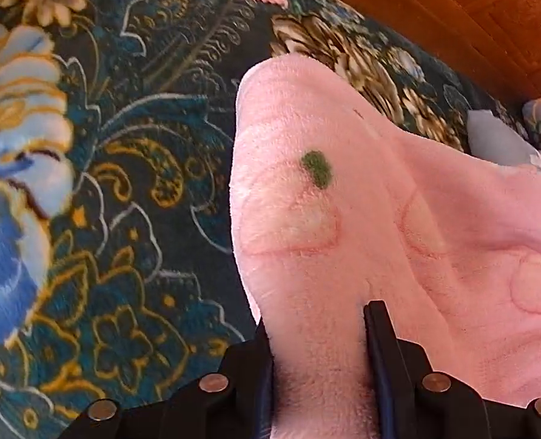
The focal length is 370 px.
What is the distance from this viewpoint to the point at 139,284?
0.209m

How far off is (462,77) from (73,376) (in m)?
0.856

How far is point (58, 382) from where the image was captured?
0.159 meters

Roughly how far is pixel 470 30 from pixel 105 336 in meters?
0.796

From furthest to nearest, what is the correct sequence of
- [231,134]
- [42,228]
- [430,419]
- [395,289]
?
[231,134] > [42,228] > [395,289] > [430,419]

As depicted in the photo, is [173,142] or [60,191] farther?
[173,142]

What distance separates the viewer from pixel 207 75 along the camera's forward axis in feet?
0.969

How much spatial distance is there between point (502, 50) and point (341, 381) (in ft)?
2.931

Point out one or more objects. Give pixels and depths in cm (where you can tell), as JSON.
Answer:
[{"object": "dark floral blanket", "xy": [83, 163], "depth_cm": 20.9}, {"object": "fluffy pink garment", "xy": [374, 224]}]

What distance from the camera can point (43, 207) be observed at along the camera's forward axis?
186 millimetres

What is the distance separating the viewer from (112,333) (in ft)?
0.616

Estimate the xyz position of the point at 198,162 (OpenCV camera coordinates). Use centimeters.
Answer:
(-5.2, -4.1, 26.5)

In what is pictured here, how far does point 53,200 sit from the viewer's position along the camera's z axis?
0.628 ft

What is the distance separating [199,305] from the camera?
8.96 inches

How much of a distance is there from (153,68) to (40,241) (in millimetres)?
155

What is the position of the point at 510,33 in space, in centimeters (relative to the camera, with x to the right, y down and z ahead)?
(51.3, -41.2, 61.7)

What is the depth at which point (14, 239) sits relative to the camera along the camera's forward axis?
0.557 ft

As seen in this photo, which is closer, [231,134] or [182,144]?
[182,144]
